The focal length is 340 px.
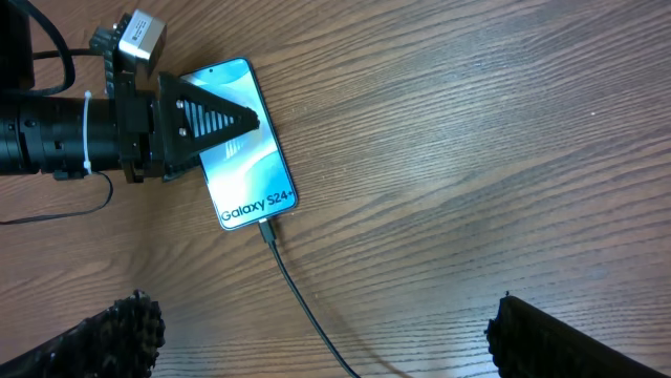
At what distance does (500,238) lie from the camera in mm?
278

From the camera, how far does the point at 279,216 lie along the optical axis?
34.3 cm

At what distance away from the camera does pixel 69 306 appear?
46.1cm

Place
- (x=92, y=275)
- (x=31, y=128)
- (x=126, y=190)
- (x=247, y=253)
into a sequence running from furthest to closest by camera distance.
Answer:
(x=92, y=275)
(x=126, y=190)
(x=247, y=253)
(x=31, y=128)

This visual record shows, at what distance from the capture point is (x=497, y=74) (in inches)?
10.64

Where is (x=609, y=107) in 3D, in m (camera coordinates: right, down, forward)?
(0.204, -0.059, 0.248)

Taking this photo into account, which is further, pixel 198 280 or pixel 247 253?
pixel 198 280

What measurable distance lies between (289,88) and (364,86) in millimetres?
74

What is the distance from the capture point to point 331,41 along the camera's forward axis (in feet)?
1.026

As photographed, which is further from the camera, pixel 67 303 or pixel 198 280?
pixel 67 303

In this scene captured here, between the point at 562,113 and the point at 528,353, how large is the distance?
0.238 metres

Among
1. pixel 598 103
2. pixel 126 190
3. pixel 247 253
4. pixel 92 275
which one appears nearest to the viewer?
pixel 598 103

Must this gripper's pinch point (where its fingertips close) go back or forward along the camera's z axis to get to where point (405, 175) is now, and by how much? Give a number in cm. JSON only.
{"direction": "forward", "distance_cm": 20.5}

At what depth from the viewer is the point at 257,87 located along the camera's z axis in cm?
33.3

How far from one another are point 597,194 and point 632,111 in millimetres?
63

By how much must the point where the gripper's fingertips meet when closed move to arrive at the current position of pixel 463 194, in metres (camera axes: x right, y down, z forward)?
(0.110, -0.029, 0.190)

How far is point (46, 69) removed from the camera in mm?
445

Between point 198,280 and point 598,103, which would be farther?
point 198,280

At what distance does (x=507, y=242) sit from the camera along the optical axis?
0.906 feet

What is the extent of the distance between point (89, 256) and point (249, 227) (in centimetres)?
25.0

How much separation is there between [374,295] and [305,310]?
0.232 feet

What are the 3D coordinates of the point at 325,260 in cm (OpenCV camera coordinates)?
(-0.7, 7.1, 33.0)

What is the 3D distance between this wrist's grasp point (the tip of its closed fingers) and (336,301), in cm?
24.7

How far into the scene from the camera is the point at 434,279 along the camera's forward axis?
29.7cm

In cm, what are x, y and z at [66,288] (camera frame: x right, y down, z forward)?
(-36.3, 13.7, 46.0)

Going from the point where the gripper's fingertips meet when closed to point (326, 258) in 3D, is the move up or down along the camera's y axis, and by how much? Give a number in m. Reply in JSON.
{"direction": "down", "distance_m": 0.034}

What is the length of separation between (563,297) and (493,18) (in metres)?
0.227
